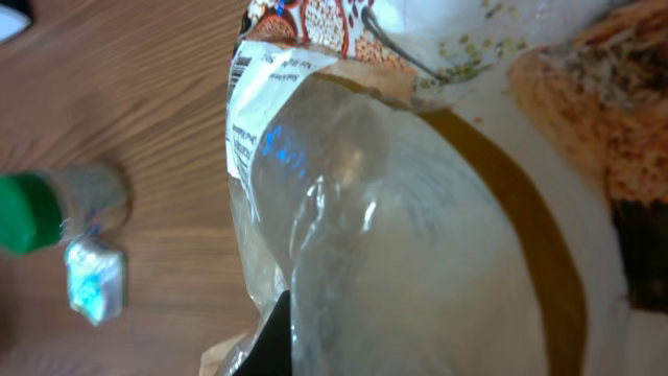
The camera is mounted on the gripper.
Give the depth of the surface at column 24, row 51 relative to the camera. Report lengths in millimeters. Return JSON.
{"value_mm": 354}
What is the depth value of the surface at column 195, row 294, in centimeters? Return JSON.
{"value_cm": 32}
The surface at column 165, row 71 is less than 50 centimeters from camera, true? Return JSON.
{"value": true}
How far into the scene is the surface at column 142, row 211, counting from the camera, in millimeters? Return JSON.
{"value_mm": 327}
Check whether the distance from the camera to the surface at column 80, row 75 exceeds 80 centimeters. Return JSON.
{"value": false}
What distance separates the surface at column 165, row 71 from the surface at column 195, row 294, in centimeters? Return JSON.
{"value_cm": 20}
